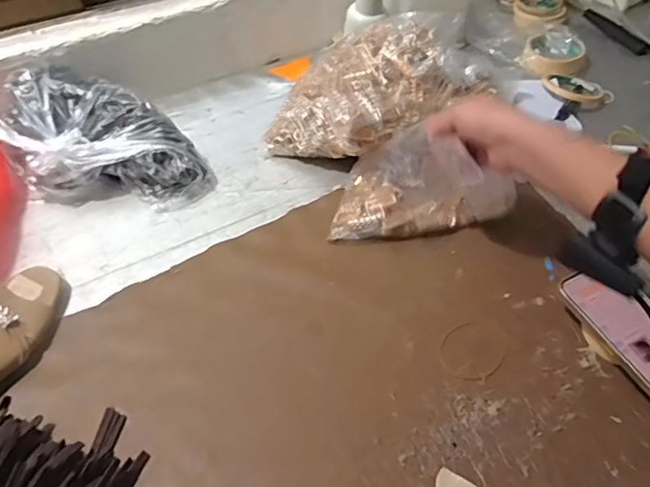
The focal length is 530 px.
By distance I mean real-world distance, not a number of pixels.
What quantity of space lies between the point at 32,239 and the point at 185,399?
0.982 feet

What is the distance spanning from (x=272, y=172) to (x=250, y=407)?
32.4 cm

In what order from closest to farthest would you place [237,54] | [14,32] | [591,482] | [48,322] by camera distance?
[591,482]
[48,322]
[14,32]
[237,54]

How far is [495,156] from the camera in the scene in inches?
18.83

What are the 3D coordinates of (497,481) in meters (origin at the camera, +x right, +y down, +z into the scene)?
(0.146, 0.202, 0.436)

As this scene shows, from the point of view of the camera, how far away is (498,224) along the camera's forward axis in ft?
2.057

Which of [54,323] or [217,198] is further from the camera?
[217,198]

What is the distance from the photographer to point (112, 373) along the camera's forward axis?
52.4 centimetres

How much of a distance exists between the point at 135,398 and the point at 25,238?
0.273m

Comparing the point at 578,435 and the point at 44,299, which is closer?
the point at 578,435

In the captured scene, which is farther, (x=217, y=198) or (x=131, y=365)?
(x=217, y=198)

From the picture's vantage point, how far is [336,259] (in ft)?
1.953

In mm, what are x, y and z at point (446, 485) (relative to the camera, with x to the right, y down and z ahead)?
(102, 203, 434)

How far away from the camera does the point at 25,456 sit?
1.422 feet

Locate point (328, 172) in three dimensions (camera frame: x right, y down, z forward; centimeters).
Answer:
(0.5, -9.4, 69.5)

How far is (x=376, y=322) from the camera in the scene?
537 millimetres

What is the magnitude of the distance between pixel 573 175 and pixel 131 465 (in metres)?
0.440

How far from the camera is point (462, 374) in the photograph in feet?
1.641

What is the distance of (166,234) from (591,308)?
47.4 cm

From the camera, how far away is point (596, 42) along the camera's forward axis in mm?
894

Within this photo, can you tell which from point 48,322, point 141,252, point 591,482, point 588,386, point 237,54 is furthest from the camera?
point 237,54

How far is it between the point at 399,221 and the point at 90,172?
377 millimetres

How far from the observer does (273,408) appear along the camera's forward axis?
19.27 inches
